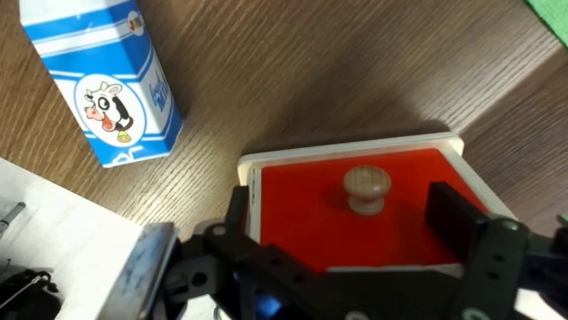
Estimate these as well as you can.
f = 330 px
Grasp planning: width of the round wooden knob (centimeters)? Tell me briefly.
Looks like 2.2cm.

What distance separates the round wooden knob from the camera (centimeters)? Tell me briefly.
Roughly 16.2cm.

